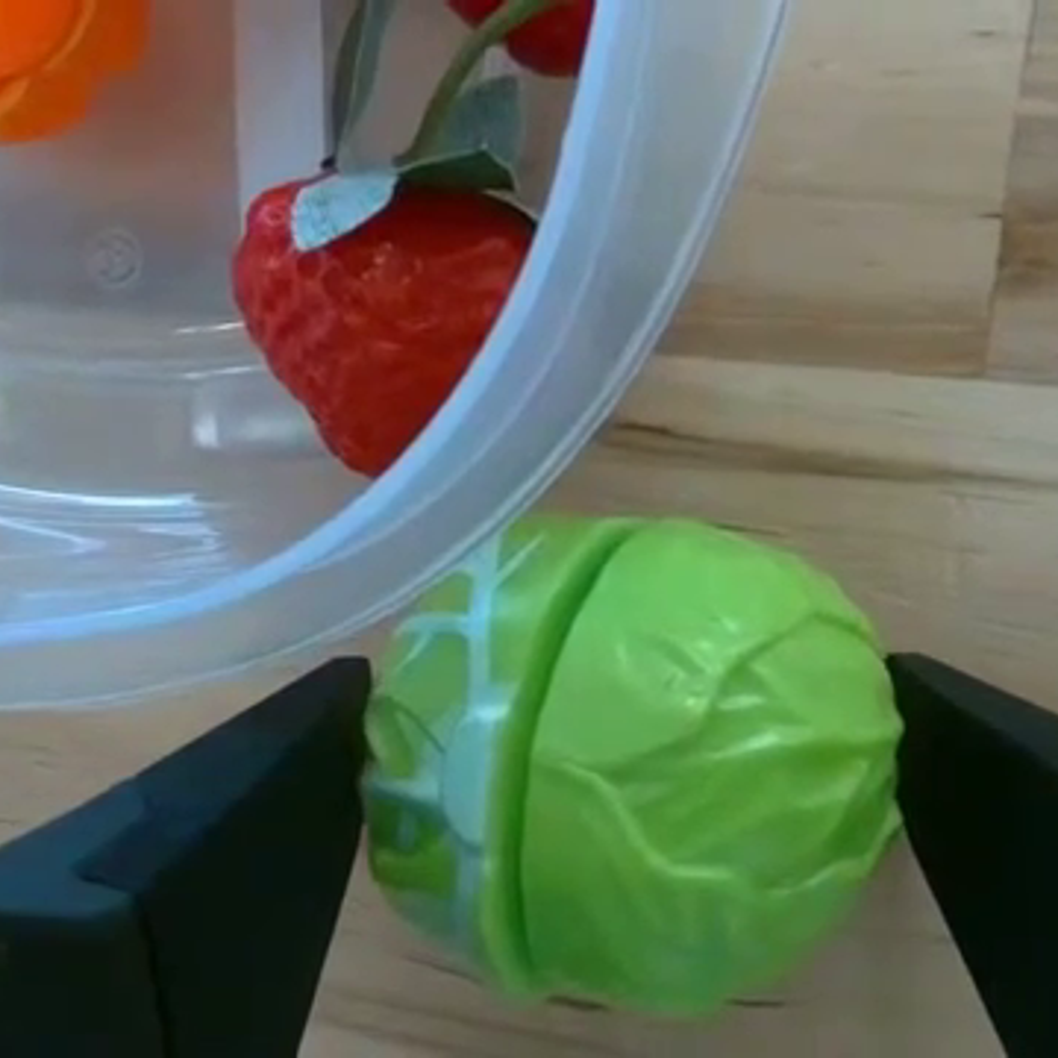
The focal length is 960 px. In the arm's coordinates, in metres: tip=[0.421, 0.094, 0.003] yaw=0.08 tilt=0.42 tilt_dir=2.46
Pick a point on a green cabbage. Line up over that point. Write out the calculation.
Green cabbage: at (627, 756)
Where the gripper would land: (643, 698)
Error right in the picture ~ 0.005 m
Error up in the picture ~ 0.002 m
Picture right, in the arm's axes = (cos(yaw), sin(yaw)) = (cos(0.08), sin(0.08)) = (0.997, 0.080)
Picture up, in the arm's axes = (-sin(yaw), cos(yaw)) = (-0.080, 0.997)
Move = error right * picture right + error up * picture up = 0.005 * (0.997, 0.080) + 0.002 * (-0.080, 0.997) = (0.005, 0.002) m
Goal = tip + move = (0.421, 0.094) + (0.005, 0.002) = (0.426, 0.096) m
Distance to move = sqrt(0.005**2 + 0.002**2) = 0.005 m
Lined up to begin with (within 0.02 m)? 0.005 < 0.02, so yes
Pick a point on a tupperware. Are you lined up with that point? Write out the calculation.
Tupperware: at (33, 589)
Where the gripper would land: (643, 698)
Error right in the picture ~ -0.090 m
Error up in the picture ~ 0.008 m
Picture right, in the arm's axes = (cos(yaw), sin(yaw)) = (cos(0.08), sin(0.08)) = (0.997, 0.080)
Picture up, in the arm's axes = (-sin(yaw), cos(yaw)) = (-0.080, 0.997)
Move = error right * picture right + error up * picture up = -0.090 * (0.997, 0.080) + 0.008 * (-0.080, 0.997) = (-0.090, 0.001) m
Goal = tip + move = (0.421, 0.094) + (-0.090, 0.001) = (0.331, 0.095) m
Distance to move = sqrt((-0.090)**2 + 0.001**2) = 0.090 m
Lined up (within 0.02 m)? 0.090 >= 0.02, so no
